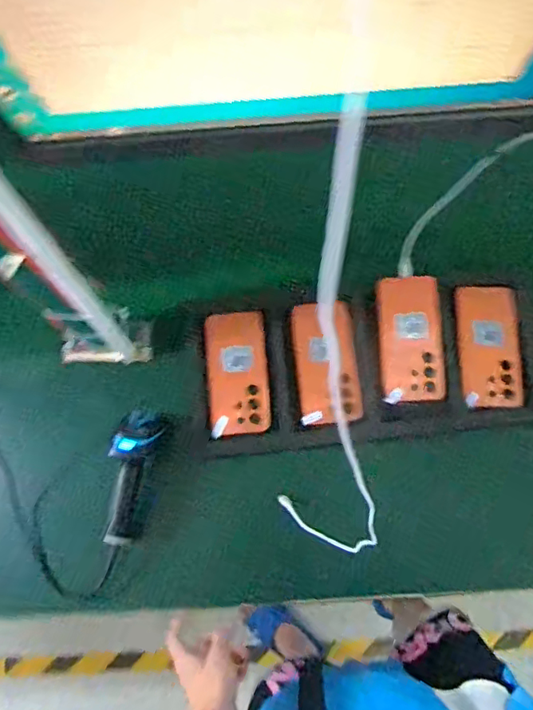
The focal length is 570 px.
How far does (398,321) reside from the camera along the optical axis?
788 mm

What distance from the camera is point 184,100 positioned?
1.164 ft

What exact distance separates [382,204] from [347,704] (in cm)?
61.2

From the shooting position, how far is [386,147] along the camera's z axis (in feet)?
2.46

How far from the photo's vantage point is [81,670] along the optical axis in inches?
54.37

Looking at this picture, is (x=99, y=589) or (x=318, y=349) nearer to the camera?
(x=99, y=589)

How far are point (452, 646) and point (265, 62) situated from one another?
30.27 inches

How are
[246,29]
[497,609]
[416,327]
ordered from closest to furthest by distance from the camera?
[246,29]
[416,327]
[497,609]

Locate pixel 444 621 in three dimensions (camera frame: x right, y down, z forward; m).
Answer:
(0.259, 0.390, 0.827)

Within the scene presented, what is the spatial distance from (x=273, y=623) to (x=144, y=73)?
1308 mm

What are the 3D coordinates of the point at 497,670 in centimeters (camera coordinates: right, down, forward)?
(29.0, 39.6, 71.0)

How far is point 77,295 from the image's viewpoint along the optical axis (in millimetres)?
611

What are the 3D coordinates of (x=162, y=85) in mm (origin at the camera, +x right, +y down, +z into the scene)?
(-63, -164, 344)

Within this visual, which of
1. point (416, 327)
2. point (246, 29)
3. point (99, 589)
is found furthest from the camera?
point (416, 327)

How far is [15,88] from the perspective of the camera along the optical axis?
33.5 centimetres

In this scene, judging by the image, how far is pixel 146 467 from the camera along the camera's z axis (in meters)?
0.74

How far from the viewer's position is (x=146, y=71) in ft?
1.09

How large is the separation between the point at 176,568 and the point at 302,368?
12.60 inches

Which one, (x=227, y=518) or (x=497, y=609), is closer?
(x=227, y=518)

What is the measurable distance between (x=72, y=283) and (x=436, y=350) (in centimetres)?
48.6

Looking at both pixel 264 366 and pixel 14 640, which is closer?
pixel 264 366

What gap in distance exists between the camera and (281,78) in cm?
32.6

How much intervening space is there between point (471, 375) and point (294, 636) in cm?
87.3
